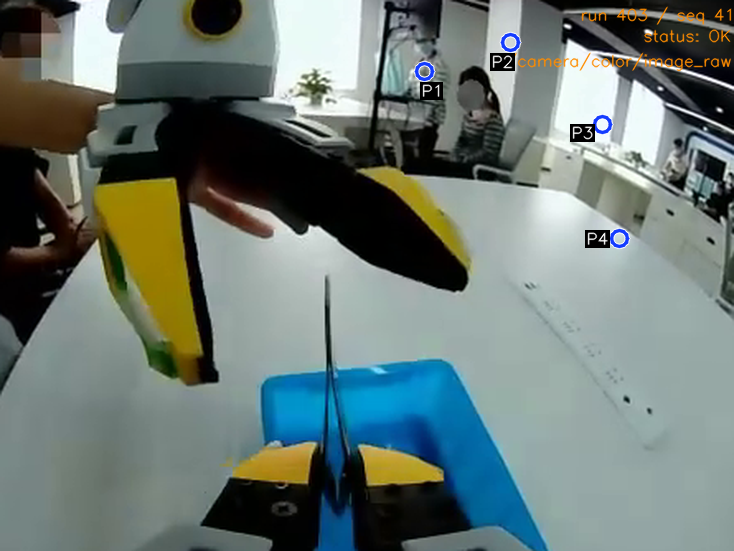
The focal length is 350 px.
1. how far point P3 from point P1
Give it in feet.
14.0
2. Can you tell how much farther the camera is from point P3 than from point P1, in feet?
7.5
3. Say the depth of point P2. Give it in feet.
10.5
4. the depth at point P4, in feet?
2.3
